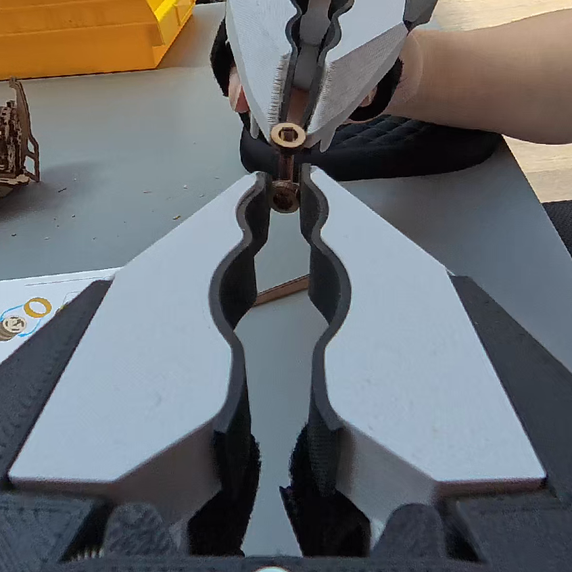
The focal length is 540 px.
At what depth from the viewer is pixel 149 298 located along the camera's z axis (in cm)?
9.2

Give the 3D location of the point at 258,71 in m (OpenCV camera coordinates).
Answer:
(-0.008, -0.064, 0.154)

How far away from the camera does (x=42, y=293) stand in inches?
12.50

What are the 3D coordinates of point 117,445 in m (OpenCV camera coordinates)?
(-0.021, 0.019, 0.071)

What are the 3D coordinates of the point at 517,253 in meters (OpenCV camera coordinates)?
(0.128, -0.020, 0.300)

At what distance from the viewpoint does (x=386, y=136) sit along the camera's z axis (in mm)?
373

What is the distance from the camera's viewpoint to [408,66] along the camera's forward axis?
31.3cm

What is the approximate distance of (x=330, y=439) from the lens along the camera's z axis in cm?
7.4

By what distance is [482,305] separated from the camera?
90 mm

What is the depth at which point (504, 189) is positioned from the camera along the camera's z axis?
0.34m

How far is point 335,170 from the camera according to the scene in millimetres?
366

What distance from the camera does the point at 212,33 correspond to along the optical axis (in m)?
0.61
